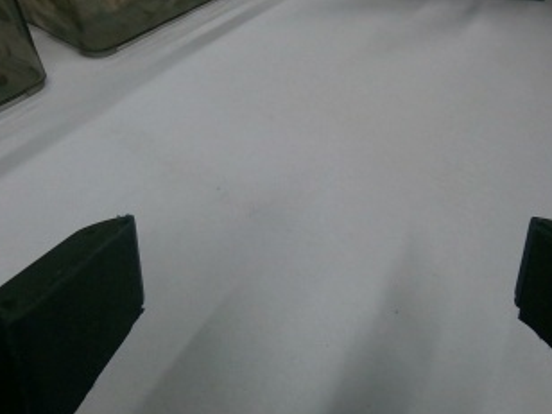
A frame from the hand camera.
depth reading for point (499, 203) = 169 mm
3D dist point (452, 38) to point (140, 137) = 220 mm
point (391, 54) depth beyond point (364, 207) = 79 mm
camera-to-point (258, 9) distance = 253 mm
